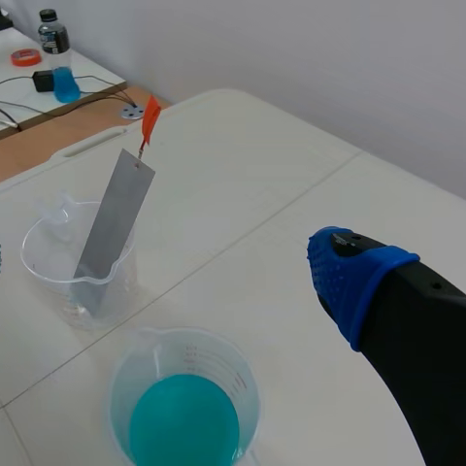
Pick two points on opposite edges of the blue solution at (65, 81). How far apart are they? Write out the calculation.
Real span: about 8.8 cm
Edge pixels: (64, 67), (68, 102)
Apparent span = sqrt((68 - 64)^2 + (102 - 67)^2) = 35 px
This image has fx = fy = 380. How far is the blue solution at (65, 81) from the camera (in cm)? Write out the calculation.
Depth = focal length * real span / apparent span = 380 * 8.8 / 35 = 95.5 cm
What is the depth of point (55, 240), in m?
0.366
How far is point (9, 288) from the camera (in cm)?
38.2
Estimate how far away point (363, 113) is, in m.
0.647
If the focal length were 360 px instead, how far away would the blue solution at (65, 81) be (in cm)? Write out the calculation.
Depth = focal length * real span / apparent span = 360 * 8.8 / 35 = 90.5 cm
